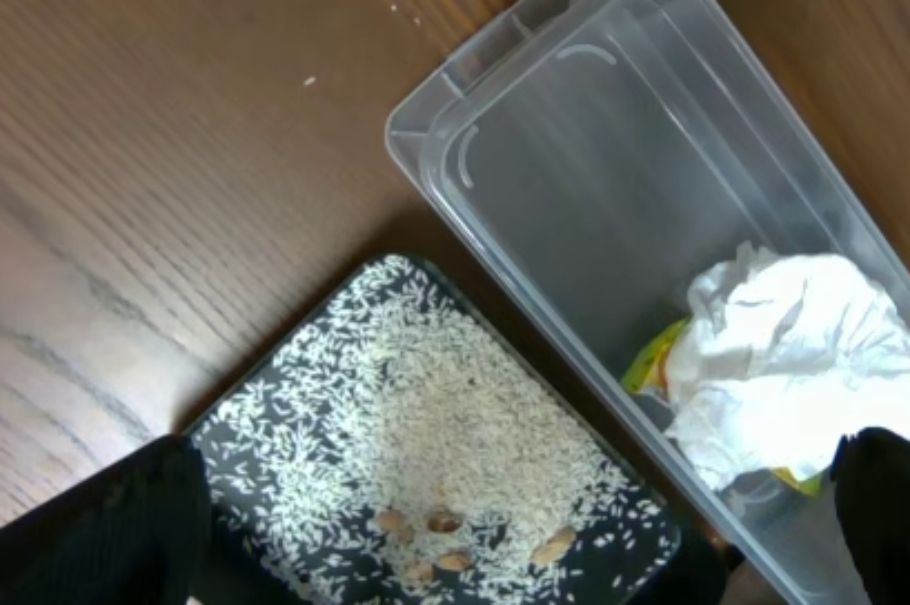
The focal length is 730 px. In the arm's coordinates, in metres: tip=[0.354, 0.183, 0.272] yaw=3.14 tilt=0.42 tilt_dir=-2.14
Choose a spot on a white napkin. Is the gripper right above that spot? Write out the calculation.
White napkin: pixel (795, 365)
Spot straight below the gripper: (386, 223)
Error right in the image ≈ 0.190 m
Error up in the image ≈ -0.065 m
Image right, in the arm's axes = (cos(yaw), sin(yaw)) = (cos(3.14), sin(3.14)) = (-1.000, 0.002)
Image up, in the arm's axes = (-sin(yaw), cos(yaw)) = (-0.002, -1.000)
Move = error right * image right + error up * image up = 0.190 * (-1.000, 0.002) + (-0.065) * (-0.002, -1.000) = (-0.190, 0.065) m
Target = tip + move = (0.354, 0.183) + (-0.190, 0.065) = (0.164, 0.248) m
Length of the move = sqrt((-0.190)^2 + 0.065^2) = 0.201 m
Lined up (within 0.02 m)? 0.201 >= 0.02, so no
